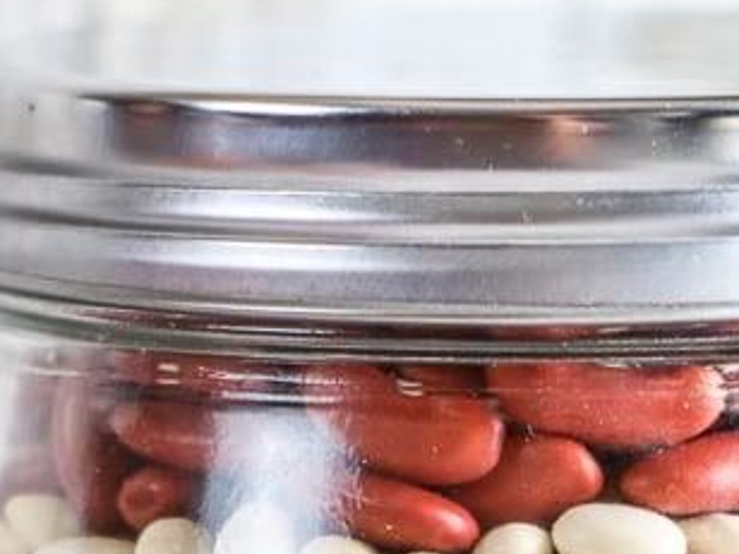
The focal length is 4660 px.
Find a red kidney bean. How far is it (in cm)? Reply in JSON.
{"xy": [608, 399], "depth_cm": 35.1}
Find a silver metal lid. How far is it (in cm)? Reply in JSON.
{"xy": [536, 173], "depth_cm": 34.5}
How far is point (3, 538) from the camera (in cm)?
37.5
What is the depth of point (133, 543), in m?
0.36
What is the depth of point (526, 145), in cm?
34.4
